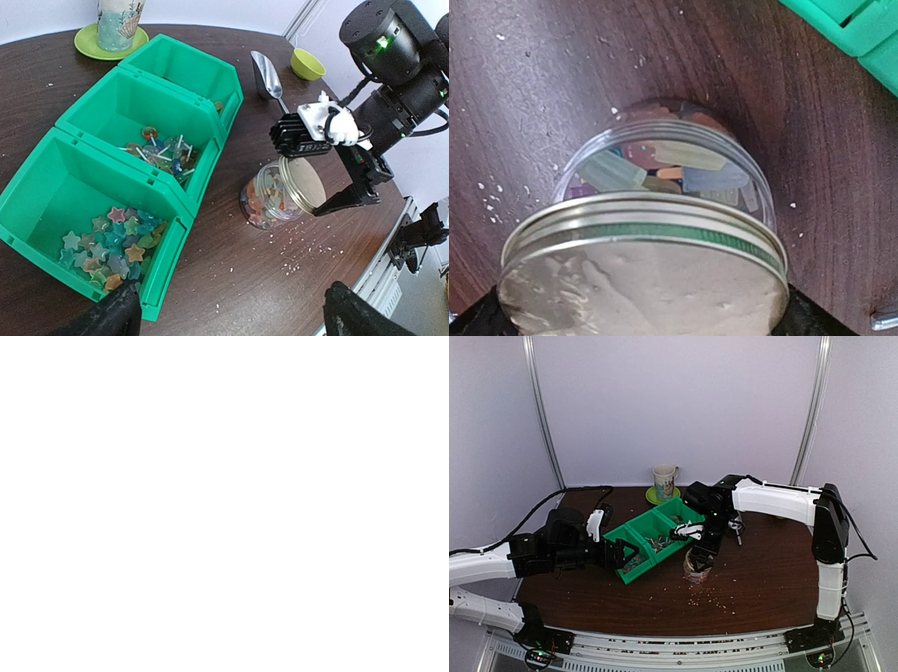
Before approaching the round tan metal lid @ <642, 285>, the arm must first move 0.0 inches left and 1.1 inches up.
